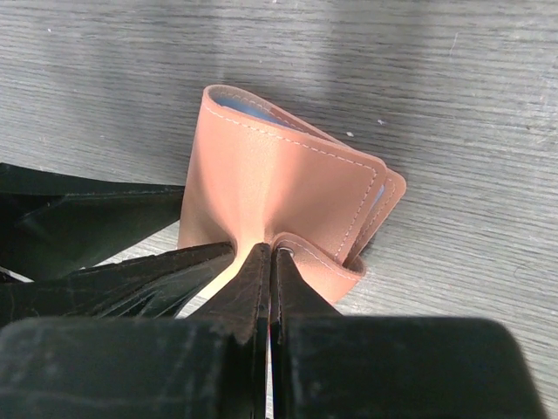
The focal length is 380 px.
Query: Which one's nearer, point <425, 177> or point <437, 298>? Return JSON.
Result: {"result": "point <425, 177>"}
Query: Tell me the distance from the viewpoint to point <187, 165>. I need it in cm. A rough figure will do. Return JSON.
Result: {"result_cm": 17}
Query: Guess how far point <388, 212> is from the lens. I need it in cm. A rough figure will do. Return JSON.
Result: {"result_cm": 14}
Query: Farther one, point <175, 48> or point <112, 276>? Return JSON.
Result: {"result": "point <175, 48>"}
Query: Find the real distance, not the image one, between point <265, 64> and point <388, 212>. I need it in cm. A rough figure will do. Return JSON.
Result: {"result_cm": 7}
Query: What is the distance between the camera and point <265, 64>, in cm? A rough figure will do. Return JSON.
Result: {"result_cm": 13}
